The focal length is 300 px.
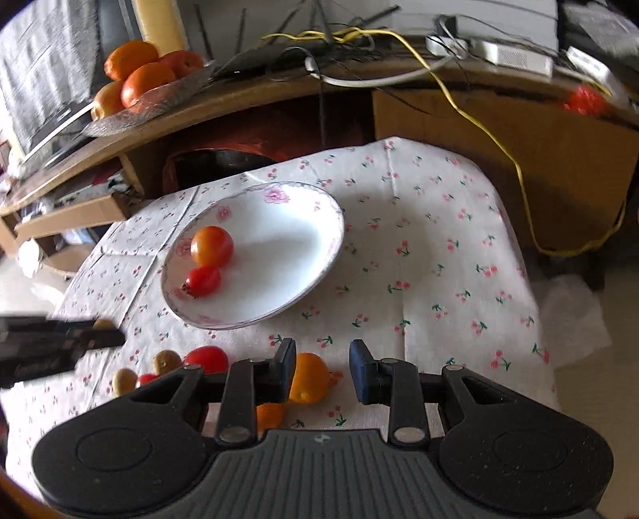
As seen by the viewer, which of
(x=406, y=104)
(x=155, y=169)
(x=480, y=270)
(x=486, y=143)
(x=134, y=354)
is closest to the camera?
(x=480, y=270)

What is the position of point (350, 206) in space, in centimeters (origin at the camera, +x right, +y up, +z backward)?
(3.1, 7.7, -31.7)

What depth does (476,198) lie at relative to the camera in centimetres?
27.8

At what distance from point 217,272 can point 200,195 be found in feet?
0.675

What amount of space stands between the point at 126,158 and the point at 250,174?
233 millimetres

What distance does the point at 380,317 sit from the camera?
0.224 m

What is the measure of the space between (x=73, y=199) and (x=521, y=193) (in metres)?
0.846

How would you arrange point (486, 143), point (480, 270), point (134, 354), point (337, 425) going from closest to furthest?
point (337, 425)
point (480, 270)
point (134, 354)
point (486, 143)

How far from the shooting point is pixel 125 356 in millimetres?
248

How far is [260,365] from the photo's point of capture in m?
0.102

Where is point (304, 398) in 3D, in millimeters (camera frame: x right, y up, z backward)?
(-11, -77, -178)

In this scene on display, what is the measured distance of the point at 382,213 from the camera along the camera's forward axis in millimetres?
299

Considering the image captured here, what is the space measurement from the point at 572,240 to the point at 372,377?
479mm

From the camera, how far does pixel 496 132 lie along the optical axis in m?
0.290

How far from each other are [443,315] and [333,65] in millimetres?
305

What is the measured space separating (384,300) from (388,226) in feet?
0.283

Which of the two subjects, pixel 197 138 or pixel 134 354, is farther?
pixel 197 138

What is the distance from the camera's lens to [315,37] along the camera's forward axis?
0.410 m

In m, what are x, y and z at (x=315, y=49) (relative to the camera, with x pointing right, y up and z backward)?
(-0.010, 0.349, -0.357)

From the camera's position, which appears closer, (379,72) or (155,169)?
(379,72)

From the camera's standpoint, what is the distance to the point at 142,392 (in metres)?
0.068

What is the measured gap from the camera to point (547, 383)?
15.3 centimetres

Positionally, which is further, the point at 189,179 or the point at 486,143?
the point at 189,179
